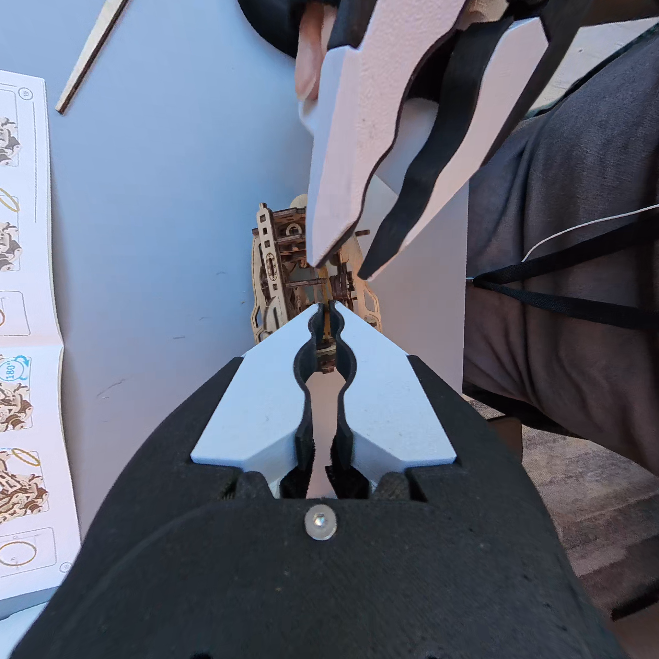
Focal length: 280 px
1. Along the viewing direction, how far away is the point at column 43, row 582?
It's 17.3 centimeters away.
2. how far between the point at column 396, row 60 and the point at column 391, row 181
Roughly 15.9 centimeters.
3. What's the distance from my viewpoint to the point at column 308, row 222?
Roughly 10.5 centimeters.
4. Please tell me the depth of the point at column 396, row 60 as seen from the camera.
7.6 centimeters from the camera.
5. Range to the point at column 391, row 181?
Depth: 22.4 centimeters.
